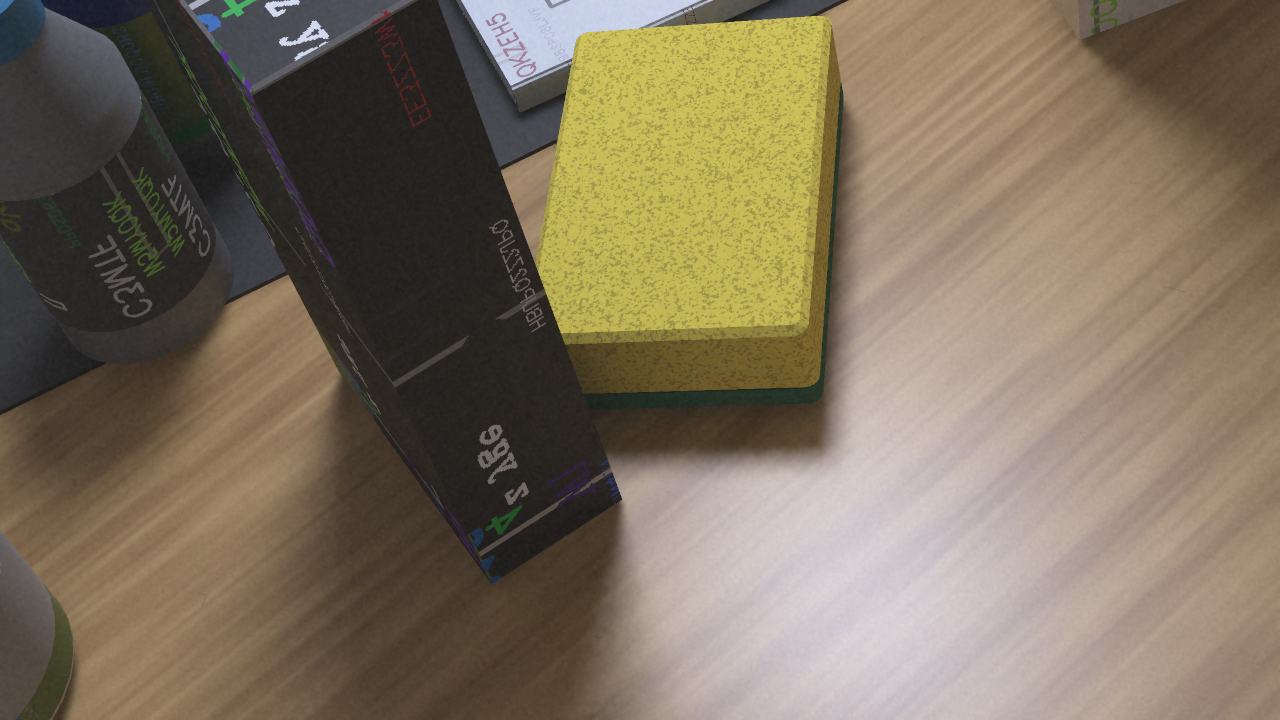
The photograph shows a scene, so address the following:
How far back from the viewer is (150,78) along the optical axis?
0.58 m

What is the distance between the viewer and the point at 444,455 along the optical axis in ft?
1.53

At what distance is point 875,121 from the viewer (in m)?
0.58

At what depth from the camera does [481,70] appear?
62.1 centimetres

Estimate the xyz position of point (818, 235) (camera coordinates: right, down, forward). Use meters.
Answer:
(0.046, -0.032, 0.521)

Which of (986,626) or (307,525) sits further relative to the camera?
(307,525)

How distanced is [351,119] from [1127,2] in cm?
27.4

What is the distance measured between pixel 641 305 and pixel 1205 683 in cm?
16.3

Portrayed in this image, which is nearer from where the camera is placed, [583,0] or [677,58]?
[677,58]

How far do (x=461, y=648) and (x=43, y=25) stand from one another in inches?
7.37

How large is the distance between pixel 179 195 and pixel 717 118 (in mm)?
148

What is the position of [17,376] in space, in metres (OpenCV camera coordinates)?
(-0.178, 0.005, 0.582)

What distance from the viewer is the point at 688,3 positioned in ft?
1.99

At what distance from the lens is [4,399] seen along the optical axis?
22.72 inches

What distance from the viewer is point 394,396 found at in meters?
0.46

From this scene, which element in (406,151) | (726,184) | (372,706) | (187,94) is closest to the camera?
(406,151)

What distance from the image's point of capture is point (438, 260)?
42.5cm

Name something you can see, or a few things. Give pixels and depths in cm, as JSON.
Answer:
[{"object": "sponge", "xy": [696, 213], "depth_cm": 52.5}]
